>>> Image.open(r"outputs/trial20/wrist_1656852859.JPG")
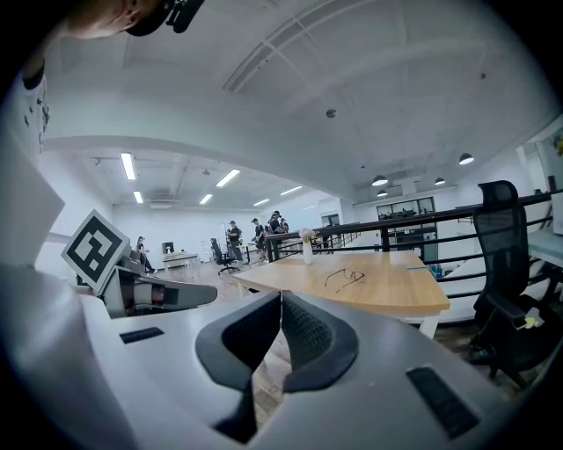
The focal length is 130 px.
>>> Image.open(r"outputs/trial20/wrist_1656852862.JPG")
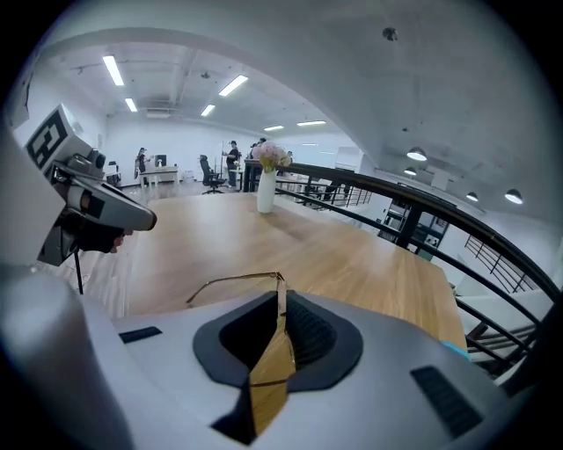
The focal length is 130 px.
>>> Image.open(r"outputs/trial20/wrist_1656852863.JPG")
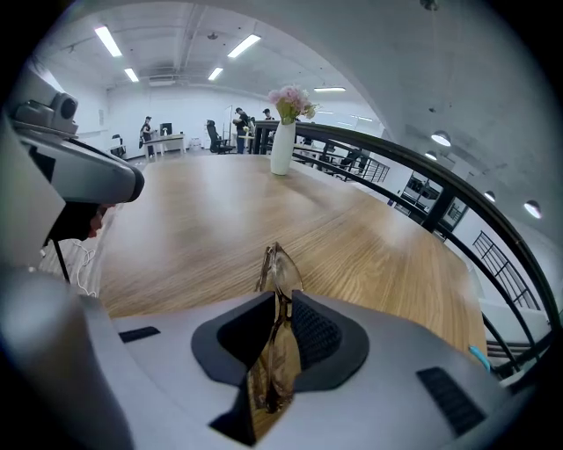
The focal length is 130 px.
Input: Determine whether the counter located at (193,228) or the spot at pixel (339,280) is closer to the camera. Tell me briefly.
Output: The spot at pixel (339,280) is nearer.
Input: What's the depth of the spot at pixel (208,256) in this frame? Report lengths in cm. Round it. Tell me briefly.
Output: Estimated at 15cm.
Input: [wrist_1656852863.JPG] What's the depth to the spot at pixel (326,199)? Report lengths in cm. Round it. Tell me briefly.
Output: Roughly 36cm from the viewpoint.
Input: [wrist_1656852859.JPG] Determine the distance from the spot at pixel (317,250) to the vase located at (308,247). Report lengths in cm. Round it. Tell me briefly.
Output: Just about 48cm.
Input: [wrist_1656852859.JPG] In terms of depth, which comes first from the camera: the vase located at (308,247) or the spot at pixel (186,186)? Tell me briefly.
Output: The vase located at (308,247) is closest.
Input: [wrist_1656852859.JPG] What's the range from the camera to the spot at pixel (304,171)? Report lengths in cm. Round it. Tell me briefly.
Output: Close to 297cm.
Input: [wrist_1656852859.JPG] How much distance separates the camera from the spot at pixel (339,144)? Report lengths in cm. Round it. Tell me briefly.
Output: About 329cm from the camera.
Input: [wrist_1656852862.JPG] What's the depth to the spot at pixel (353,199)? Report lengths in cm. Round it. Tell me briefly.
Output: Depth: 450cm.
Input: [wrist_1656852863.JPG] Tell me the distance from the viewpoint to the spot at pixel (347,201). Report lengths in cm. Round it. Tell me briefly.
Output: 38cm from the camera.
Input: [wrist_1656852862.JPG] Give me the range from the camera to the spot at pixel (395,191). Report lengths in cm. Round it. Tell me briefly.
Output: The spot at pixel (395,191) sits about 51cm away.
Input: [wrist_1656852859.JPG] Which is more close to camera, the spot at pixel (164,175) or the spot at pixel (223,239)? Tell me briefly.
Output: The closer one is the spot at pixel (164,175).
